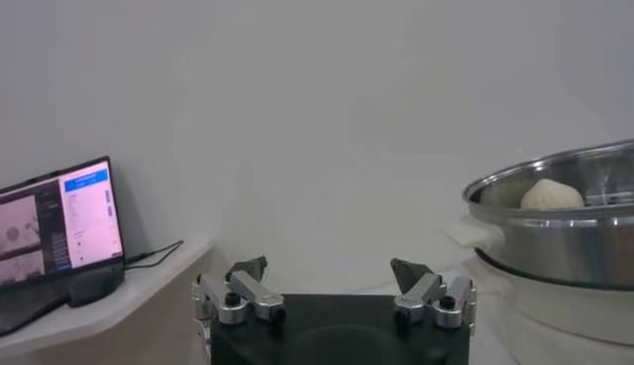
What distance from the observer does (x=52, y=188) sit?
0.77 m

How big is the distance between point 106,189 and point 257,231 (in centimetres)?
36.1

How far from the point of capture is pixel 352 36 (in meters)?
0.68

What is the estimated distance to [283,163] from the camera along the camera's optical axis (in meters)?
0.73

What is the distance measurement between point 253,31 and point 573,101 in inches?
26.69

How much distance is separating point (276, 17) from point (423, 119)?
0.38 meters

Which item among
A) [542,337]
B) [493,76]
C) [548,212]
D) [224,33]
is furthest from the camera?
[224,33]

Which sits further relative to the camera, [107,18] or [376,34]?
[107,18]

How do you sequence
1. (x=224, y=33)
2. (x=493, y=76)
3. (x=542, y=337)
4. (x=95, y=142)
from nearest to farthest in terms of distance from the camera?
(x=542, y=337)
(x=493, y=76)
(x=224, y=33)
(x=95, y=142)

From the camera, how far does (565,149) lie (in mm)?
662

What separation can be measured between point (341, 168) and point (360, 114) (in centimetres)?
12.1

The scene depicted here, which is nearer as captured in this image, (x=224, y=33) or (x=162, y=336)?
(x=224, y=33)

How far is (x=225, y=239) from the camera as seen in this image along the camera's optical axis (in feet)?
2.52

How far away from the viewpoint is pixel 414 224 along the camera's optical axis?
71.3 cm

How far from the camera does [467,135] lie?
679mm

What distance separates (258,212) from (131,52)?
46.9cm

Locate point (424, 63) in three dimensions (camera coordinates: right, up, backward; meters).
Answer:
(0.219, 0.248, -0.672)

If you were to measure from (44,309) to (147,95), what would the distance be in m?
0.47

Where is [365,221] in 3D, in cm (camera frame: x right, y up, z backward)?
(10.3, -8.3, -72.4)

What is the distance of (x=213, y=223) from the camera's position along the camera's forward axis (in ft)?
2.51

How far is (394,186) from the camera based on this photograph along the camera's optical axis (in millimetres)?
708

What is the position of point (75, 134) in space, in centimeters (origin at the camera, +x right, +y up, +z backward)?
(-58.9, 12.0, -78.2)

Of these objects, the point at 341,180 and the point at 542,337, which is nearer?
the point at 542,337
